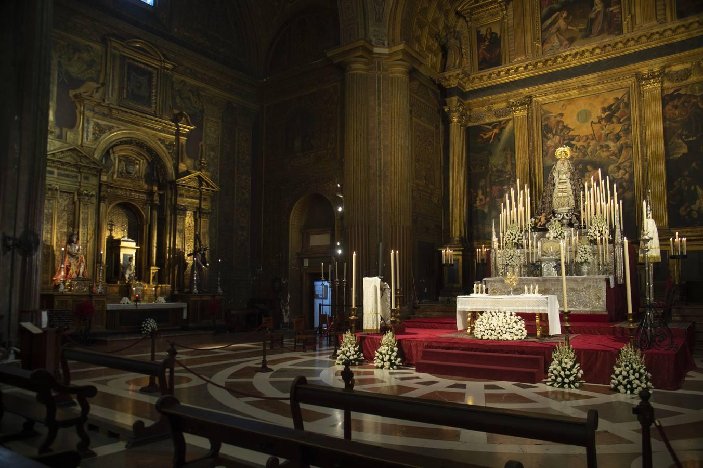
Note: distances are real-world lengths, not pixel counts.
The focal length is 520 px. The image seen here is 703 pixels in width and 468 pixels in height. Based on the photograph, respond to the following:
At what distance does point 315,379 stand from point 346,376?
375 cm

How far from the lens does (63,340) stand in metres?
11.8

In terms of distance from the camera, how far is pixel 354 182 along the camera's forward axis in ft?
51.9

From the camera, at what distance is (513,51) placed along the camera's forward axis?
17703 mm

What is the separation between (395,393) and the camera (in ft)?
23.4

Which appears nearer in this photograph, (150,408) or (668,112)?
(150,408)

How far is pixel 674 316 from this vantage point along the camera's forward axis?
12117 millimetres

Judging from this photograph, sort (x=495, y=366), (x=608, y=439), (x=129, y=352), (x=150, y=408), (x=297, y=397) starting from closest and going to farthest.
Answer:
1. (x=297, y=397)
2. (x=608, y=439)
3. (x=150, y=408)
4. (x=495, y=366)
5. (x=129, y=352)

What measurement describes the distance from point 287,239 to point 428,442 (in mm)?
14142

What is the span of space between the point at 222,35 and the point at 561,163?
12.9 metres

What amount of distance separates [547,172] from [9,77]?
47.5ft

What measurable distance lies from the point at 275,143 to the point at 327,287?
595 centimetres

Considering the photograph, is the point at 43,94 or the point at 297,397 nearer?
the point at 297,397

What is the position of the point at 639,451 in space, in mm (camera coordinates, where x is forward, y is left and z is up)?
(4613, -2562, -1933)

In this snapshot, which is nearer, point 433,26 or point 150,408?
point 150,408

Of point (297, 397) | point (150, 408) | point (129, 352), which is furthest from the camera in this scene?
point (129, 352)

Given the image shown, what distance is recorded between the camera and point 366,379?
8.29 metres

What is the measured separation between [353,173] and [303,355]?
21.3 ft

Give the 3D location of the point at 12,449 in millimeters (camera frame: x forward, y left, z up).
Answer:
(4730, 3097, -1967)

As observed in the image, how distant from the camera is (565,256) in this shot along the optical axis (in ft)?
43.4

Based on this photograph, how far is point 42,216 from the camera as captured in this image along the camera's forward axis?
895cm

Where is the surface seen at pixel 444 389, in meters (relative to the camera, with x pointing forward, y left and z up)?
(7.50, -1.35, -2.25)

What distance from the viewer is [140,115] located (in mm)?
16062
